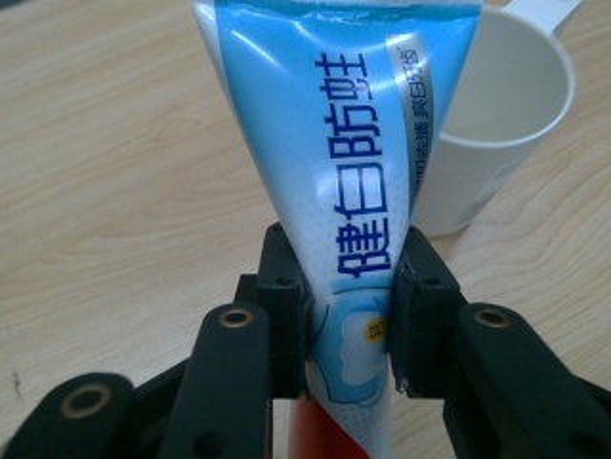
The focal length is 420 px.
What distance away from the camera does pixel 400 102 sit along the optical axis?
80 mm

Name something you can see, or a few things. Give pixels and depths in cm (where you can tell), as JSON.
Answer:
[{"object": "blue toothpaste tube", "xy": [352, 144], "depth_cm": 7.9}, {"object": "white mug", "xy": [489, 134]}]

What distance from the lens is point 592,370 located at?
0.214m

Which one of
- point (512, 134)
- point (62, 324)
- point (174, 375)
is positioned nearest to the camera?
point (174, 375)

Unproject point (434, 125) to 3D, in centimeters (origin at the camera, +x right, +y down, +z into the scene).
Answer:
(2.5, -2.1, 8.2)

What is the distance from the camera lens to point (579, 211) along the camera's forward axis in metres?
0.250

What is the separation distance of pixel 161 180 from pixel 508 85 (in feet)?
0.672

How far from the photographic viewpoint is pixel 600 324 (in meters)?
0.223

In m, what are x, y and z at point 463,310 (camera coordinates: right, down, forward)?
(0.028, 0.015, 0.075)

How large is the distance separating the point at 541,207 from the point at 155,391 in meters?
0.253

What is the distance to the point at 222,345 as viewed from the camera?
0.211ft

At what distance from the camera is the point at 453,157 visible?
16.6 cm

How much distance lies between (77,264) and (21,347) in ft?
0.171

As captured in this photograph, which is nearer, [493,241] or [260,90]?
[260,90]

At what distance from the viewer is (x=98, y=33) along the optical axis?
32.3 cm

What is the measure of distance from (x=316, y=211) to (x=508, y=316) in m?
0.039

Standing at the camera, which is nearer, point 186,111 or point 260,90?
point 260,90

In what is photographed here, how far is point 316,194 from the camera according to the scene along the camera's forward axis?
0.081 meters
